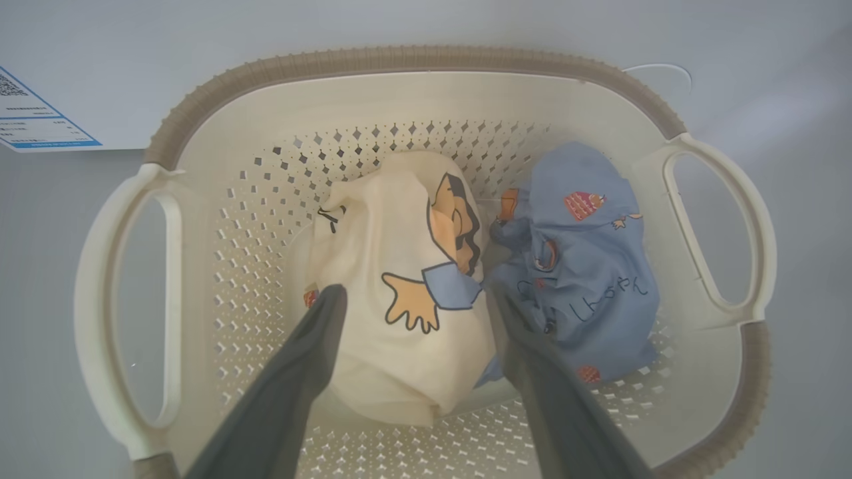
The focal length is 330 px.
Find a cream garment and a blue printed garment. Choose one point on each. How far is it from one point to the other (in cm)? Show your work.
Cream garment: at (397, 227), depth ~ 18.5 cm
Blue printed garment: at (578, 275), depth ~ 20.8 cm
Difference in the image plane ~ 11.6 cm
Depth difference = 20.8 - 18.5 = 2.3 cm
Straight-line distance = sqrt(difference in the image plane**2 + depth difference**2) = sqrt(11.6**2 + 2.3**2) = 11.8 cm
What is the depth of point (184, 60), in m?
0.187
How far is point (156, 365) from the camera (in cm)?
26.0
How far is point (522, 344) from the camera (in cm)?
7.9
